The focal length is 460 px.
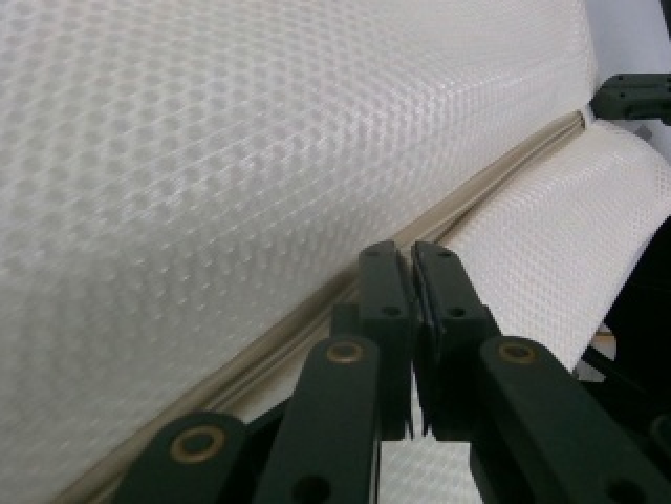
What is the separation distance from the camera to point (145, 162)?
0.287 ft

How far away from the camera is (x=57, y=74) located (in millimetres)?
85

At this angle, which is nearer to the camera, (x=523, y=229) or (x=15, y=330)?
(x=15, y=330)

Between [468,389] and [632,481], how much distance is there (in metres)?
0.031

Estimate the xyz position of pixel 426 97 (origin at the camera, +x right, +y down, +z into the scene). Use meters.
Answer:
(0.030, -0.050, 0.146)

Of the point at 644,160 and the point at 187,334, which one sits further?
the point at 644,160

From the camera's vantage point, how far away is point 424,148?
14.1 cm

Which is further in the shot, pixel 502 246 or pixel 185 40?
pixel 502 246

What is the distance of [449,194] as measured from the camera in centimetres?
16.9

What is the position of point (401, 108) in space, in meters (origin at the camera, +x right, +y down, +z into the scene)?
(0.020, -0.044, 0.138)

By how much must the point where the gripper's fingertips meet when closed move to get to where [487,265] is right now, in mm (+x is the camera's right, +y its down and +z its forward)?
(39, -3, 48)

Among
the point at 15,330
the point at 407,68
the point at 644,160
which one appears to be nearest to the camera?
the point at 15,330

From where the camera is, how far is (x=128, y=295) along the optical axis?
8.6 centimetres

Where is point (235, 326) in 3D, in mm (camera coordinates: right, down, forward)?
(-22, 16, 101)

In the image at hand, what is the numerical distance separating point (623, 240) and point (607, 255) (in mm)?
21

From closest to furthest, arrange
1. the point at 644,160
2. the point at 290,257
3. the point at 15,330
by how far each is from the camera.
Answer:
the point at 15,330 < the point at 290,257 < the point at 644,160

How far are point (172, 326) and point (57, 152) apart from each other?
0.037 meters

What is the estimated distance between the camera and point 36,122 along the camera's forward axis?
0.081 meters

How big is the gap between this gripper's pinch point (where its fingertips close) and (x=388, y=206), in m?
0.033

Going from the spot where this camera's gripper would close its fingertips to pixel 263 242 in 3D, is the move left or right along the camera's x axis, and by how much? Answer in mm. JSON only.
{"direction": "left", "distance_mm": 32}

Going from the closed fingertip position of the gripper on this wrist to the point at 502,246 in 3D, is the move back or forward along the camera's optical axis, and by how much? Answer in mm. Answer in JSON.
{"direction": "forward", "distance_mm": 54}

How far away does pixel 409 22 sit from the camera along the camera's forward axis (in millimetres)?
160

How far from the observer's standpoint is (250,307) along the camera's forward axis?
10.2 cm

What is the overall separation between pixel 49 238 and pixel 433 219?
0.383 feet

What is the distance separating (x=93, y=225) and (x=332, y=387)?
0.052 metres

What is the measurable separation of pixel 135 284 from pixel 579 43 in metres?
0.271

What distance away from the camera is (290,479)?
4.9 cm
